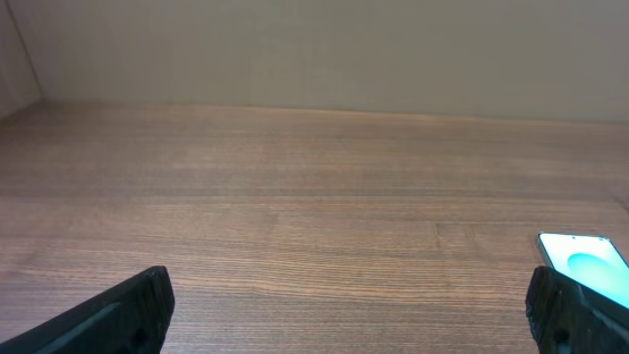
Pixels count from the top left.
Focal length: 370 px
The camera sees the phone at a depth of 0.336 metres.
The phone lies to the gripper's right.
